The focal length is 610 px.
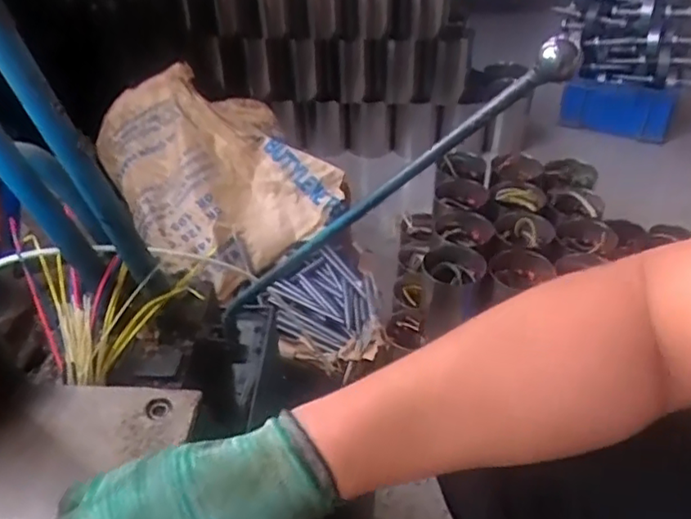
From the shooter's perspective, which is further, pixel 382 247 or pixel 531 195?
pixel 382 247

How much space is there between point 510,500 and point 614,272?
191mm

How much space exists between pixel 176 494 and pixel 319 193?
818 mm

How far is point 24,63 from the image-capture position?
0.468m

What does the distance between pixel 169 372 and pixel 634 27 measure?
71.34 inches

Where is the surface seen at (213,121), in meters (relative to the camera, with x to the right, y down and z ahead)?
(-0.230, -0.241, 1.069)

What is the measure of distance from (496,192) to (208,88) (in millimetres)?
1002

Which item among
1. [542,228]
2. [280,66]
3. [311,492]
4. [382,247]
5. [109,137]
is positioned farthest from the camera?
[280,66]

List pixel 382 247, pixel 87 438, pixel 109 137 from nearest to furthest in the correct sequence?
pixel 87 438 < pixel 109 137 < pixel 382 247

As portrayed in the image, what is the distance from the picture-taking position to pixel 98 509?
0.311 m

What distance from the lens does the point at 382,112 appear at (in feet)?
5.450

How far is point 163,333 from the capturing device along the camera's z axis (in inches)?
25.78

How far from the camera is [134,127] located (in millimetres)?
1100

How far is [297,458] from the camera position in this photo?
32.9 centimetres

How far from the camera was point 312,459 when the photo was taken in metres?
0.329

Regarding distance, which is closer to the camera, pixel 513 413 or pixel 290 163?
pixel 513 413

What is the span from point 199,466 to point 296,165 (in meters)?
0.809

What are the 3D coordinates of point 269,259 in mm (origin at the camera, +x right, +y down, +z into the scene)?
(-131, 1, 1049)

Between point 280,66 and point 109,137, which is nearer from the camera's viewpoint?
point 109,137

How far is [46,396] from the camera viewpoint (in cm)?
49.0

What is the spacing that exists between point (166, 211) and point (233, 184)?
0.124 metres

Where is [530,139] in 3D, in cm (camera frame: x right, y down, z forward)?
(53.3, -34.6, 176.1)

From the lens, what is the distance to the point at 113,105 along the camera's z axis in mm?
1141
